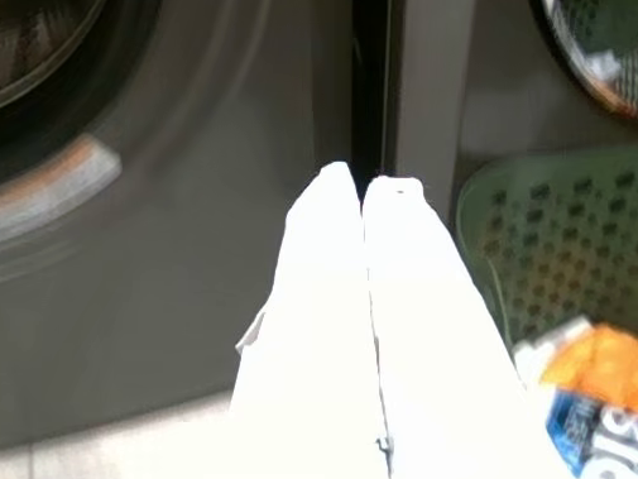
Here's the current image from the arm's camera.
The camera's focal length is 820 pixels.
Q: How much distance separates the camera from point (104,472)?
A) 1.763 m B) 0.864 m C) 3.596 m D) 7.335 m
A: B
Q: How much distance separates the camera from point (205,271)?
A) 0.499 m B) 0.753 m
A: B
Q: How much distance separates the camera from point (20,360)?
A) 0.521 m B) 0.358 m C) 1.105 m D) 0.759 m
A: D
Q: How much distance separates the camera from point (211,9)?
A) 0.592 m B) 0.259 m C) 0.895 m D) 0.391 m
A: A
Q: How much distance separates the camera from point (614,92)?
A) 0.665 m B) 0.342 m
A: A
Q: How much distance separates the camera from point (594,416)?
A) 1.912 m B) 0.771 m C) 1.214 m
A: B
